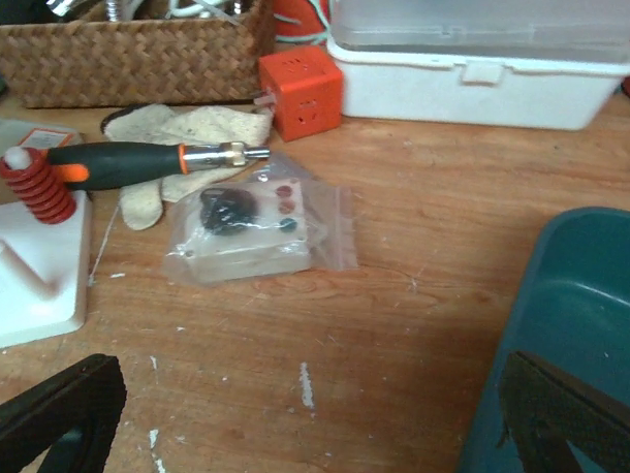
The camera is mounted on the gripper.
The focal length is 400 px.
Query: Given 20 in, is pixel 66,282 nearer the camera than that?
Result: yep
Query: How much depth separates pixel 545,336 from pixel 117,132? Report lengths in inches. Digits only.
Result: 4.6
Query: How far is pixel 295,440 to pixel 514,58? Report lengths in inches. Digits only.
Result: 13.3
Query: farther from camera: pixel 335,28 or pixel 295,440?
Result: pixel 335,28
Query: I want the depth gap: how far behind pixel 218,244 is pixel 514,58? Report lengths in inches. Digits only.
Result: 3.2
